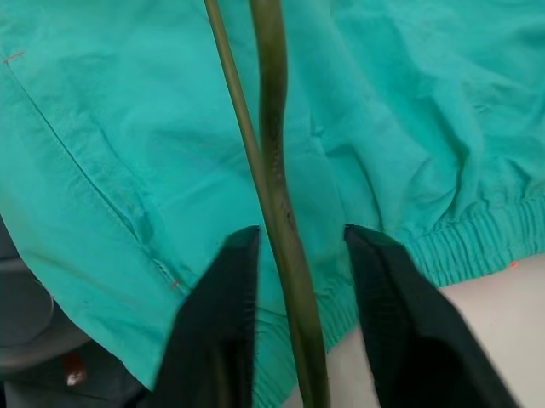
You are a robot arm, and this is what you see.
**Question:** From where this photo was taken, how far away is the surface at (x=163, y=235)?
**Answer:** approximately 13.7 centimetres

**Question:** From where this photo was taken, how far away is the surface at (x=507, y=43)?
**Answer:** approximately 15.5 centimetres

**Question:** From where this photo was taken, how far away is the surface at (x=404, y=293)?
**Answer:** approximately 6.5 centimetres

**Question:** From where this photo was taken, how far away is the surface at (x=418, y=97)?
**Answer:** approximately 14.4 centimetres

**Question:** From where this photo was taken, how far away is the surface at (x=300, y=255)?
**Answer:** approximately 11.0 centimetres

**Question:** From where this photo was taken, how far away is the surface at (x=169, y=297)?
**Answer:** approximately 12.9 centimetres

